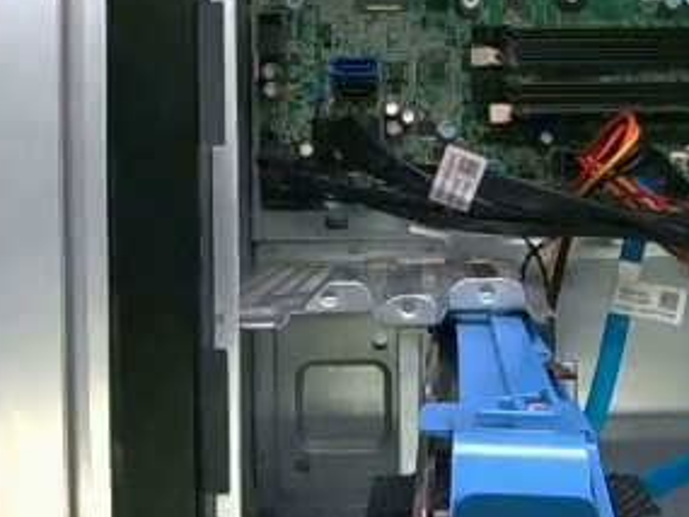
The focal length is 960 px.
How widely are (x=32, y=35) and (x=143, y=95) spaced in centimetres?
20.4

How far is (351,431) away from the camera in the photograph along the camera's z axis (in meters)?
0.387

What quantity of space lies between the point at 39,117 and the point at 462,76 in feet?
0.554

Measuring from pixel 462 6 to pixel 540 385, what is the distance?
225 millimetres

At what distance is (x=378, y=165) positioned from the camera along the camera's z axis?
30.5cm

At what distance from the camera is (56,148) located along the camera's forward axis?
0.391 m

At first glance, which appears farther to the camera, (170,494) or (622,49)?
(622,49)

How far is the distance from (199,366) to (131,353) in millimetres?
14

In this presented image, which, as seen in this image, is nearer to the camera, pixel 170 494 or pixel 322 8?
pixel 170 494

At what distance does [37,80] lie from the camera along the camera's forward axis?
0.389 m

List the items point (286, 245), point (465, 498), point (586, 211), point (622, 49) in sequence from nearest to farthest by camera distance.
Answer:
point (465, 498), point (586, 211), point (622, 49), point (286, 245)

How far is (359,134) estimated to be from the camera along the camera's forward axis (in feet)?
1.013

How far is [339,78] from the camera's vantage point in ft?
1.165

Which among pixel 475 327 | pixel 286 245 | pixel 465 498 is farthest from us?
pixel 286 245

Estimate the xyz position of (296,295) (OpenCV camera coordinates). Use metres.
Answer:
(-0.012, 0.009, 0.261)

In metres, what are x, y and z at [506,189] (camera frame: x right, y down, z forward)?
(0.049, -0.021, 0.286)

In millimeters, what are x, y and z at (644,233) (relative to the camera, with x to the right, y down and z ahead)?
(94, -8, 296)

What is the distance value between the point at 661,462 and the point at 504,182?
0.161m

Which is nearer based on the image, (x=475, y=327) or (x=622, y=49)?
(x=475, y=327)

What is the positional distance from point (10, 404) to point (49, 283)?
5.0cm

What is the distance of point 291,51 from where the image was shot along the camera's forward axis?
35.9cm

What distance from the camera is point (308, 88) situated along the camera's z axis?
0.360 m

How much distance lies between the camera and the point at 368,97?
355mm
